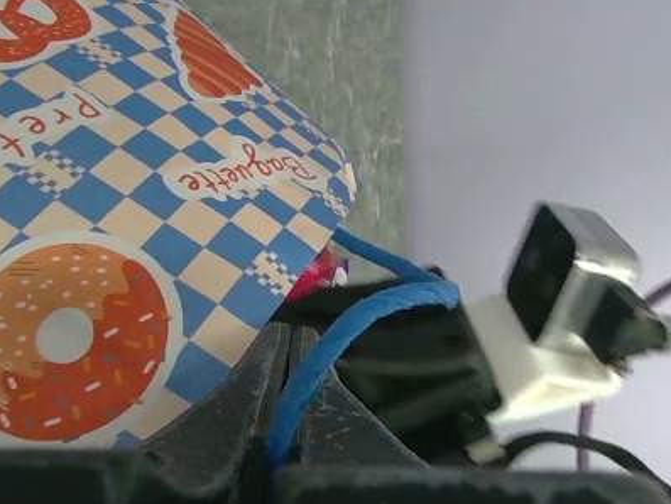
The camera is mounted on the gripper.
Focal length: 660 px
How far back from the lens is the point at 276,459? A rough figure will do.

In camera coordinates, the point at 276,459 has a depth of 3 in.

How far back from the lens is the point at 288,235? A rough figure will do.

In camera coordinates, the point at 288,235 has a depth of 8 in.

How far back from the lens is the point at 267,257? A rough figure will do.

In camera coordinates, the point at 267,257 has a depth of 7 in.

How far back from the lens is the point at 44,347? A rough figure will do.

In camera coordinates, the point at 44,347 has a depth of 6 in.

